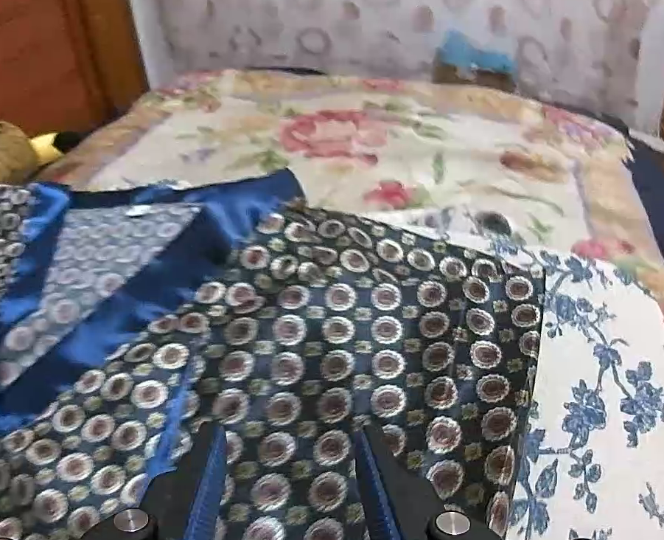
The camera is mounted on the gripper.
Query: The floral bedspread at [413, 140] — depth? [inches]
Result: 38.9
Query: Point [171, 412] — depth? [inches]
Result: 7.5
Query: Point [109, 139] — depth? [inches]
Result: 38.3
